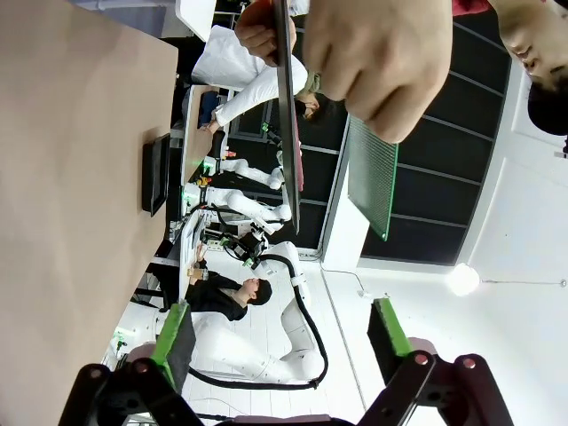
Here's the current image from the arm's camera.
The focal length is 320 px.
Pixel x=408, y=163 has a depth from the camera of 5.04 m.
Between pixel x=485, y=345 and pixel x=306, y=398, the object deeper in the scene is pixel x=485, y=345.
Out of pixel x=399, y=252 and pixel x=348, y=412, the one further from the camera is pixel x=399, y=252.
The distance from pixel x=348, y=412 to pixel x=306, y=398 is 0.48 m.
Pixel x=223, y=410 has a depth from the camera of 2.71 m.
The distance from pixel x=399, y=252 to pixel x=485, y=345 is 2.40 m.
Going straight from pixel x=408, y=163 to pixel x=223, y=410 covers 4.50 m.
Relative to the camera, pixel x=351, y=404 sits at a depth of 3.03 m.
